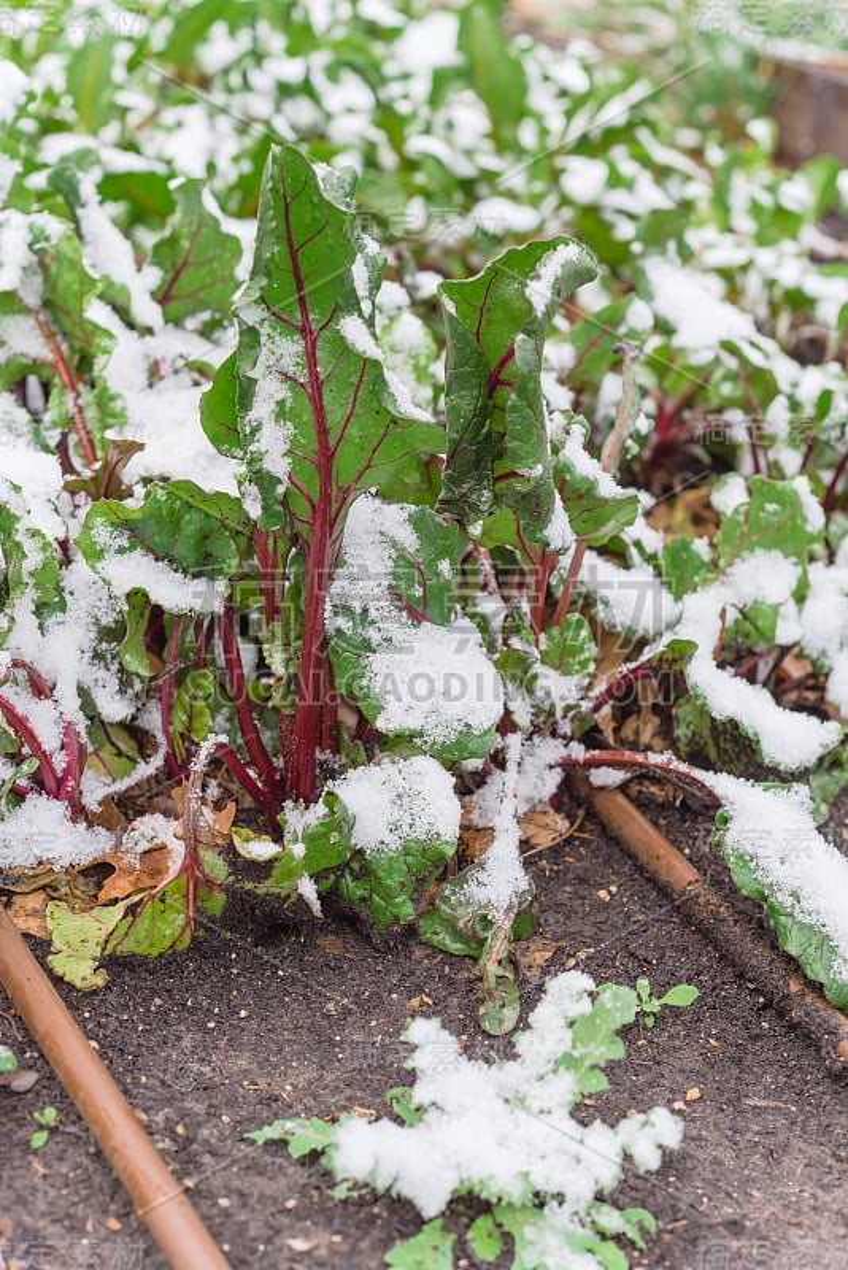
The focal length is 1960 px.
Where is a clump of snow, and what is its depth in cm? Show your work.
Location: (502, 1121)
Edges: (334, 1143), (667, 1112)
Apparent span = √((667 - 334)² + (1143 - 1112)²) = 334 px
True span ≈ 11.1 cm
Depth = focal length × true span / apparent span = 1960 × 11.1 / 334 = 65.1 cm
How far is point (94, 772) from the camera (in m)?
0.781
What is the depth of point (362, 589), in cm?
72.5
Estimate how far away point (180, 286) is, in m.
0.878
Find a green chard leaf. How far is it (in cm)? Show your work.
Location: (313, 361)
Edges: (297, 151), (323, 564)
Apparent span = √((323 - 297)² + (564 - 151)²) = 414 px
True span ≈ 14.1 cm
Depth = focal length × true span / apparent span = 1960 × 14.1 / 414 = 66.8 cm
